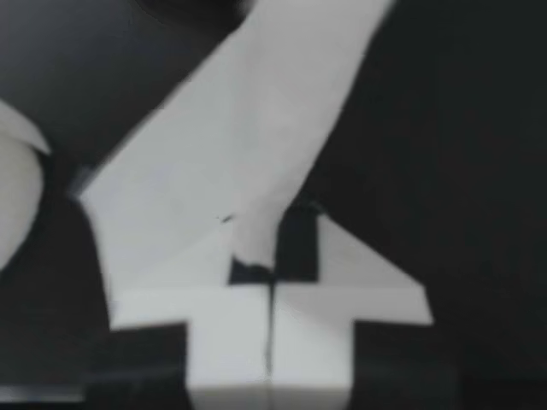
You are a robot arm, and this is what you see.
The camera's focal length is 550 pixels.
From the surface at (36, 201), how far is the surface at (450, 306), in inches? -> Around 9.4 inches.
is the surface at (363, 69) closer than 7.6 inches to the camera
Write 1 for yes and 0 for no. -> 0
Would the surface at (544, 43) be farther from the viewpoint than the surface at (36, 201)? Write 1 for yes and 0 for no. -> 0
